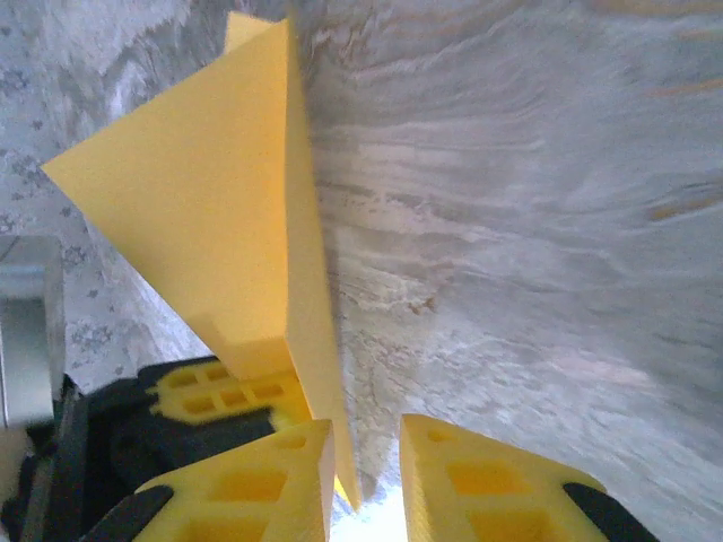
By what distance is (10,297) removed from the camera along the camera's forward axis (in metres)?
0.107

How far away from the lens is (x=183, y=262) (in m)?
0.137

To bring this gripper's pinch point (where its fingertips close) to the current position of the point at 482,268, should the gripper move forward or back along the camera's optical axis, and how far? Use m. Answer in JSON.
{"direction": "forward", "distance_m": 0.024}

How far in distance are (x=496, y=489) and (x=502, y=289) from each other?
5.5 centimetres

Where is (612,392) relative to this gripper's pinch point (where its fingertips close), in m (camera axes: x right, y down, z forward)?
(0.056, -0.008, 0.007)

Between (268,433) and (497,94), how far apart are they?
0.388 ft

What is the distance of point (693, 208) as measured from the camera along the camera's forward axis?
0.259 ft

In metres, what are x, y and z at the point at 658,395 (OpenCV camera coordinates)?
(0.063, 0.026, 0.093)

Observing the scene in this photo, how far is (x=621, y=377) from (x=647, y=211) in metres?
0.038

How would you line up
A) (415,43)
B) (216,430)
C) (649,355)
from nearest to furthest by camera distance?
(649,355), (415,43), (216,430)

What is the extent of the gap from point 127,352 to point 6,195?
0.251 m

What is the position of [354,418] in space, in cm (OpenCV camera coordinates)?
(-0.4, 6.4, 19.1)

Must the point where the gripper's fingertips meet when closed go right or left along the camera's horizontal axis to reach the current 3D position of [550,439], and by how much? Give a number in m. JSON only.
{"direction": "right", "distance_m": 0.049}

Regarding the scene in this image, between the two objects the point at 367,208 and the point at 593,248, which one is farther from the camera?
the point at 367,208

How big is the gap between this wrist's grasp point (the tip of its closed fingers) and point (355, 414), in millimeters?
99

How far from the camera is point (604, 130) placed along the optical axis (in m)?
0.086

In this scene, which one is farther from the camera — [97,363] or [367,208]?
[97,363]

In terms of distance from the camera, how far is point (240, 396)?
15.5cm

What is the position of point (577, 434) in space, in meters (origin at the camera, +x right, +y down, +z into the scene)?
(0.054, 0.041, 0.110)

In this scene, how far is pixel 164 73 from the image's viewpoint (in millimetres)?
240

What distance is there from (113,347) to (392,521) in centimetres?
56.2

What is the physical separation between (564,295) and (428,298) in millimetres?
43

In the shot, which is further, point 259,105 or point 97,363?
point 97,363

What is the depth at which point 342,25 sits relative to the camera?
130mm

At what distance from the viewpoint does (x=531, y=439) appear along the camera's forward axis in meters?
0.122

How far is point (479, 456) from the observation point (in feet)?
0.237

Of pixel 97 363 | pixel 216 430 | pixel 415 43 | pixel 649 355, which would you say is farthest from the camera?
pixel 97 363
